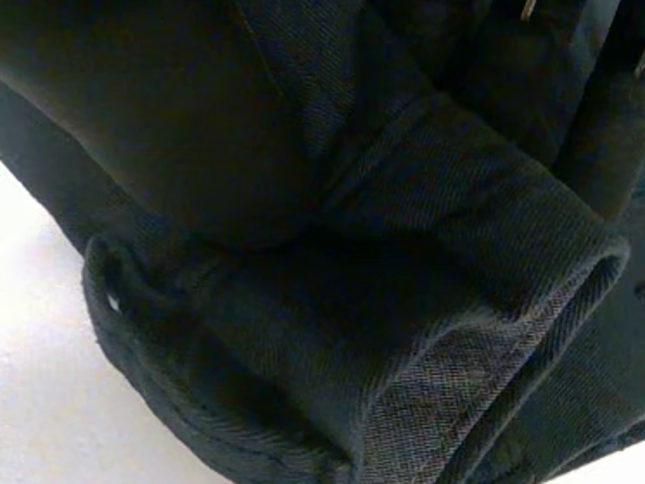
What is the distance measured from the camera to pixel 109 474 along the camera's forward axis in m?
0.099

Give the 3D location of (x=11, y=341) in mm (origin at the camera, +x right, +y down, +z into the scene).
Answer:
(-46, 15, 101)

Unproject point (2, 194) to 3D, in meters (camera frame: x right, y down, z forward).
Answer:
(-0.049, -0.007, 0.106)

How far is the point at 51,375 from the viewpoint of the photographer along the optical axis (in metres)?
0.101

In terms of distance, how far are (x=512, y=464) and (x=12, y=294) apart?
0.087m

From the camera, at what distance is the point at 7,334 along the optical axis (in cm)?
10.1

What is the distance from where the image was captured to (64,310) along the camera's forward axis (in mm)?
103

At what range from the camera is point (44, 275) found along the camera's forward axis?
0.104 m

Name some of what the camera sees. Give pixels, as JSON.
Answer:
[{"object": "waistband", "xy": [459, 367]}]

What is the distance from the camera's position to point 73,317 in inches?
4.06

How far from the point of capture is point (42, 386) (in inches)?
3.94

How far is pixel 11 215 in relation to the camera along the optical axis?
0.345 ft
